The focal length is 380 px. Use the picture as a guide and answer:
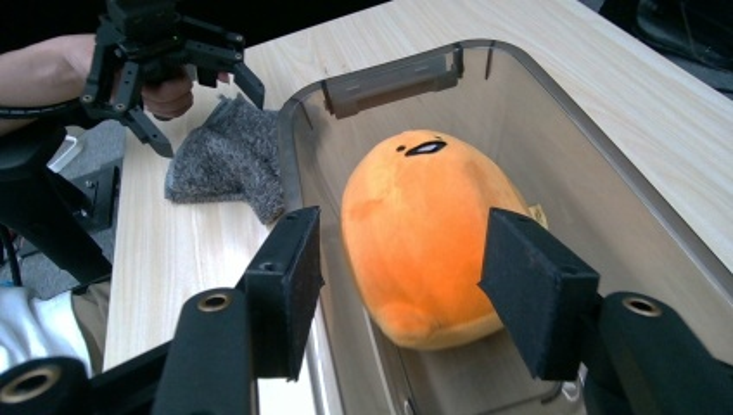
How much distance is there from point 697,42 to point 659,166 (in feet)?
4.794

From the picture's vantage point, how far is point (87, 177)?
4.718ft

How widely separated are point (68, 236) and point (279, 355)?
615mm

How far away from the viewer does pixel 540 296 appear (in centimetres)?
7.7

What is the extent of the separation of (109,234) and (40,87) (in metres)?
1.088

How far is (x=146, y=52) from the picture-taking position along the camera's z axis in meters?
0.314

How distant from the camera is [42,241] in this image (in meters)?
0.521

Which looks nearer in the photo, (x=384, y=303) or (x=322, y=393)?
(x=322, y=393)

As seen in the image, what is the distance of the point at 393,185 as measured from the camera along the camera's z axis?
8.64 inches

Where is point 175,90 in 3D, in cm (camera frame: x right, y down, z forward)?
(-18.2, -11.1, 35.6)

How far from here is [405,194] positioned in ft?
0.696

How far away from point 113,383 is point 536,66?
0.834 ft

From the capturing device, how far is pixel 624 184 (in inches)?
6.85

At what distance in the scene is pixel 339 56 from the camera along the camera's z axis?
1.627ft

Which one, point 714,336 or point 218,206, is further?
point 218,206

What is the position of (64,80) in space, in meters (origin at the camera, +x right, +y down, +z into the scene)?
(-0.300, -0.127, 0.371)

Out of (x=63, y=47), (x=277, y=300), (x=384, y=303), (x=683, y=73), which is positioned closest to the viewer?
(x=277, y=300)

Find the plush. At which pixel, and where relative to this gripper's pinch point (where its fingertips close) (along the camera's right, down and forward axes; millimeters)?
[429,229], offset (24, 5, 85)
